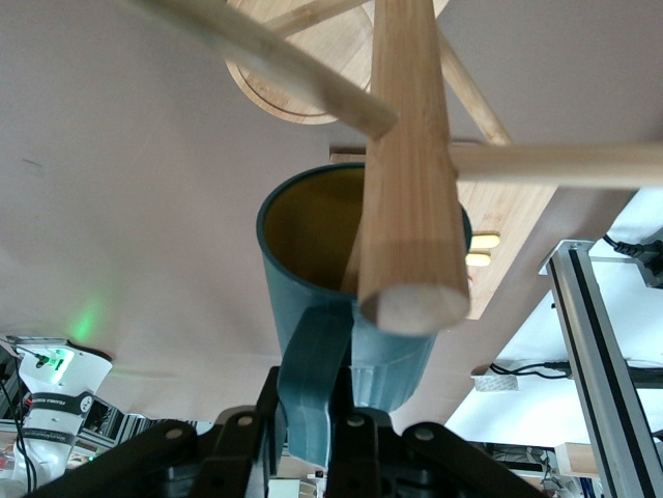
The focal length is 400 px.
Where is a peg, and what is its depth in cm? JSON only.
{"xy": [554, 165], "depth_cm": 11.0}
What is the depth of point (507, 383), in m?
0.853
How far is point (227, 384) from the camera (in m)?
1.138
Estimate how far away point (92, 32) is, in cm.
33.7
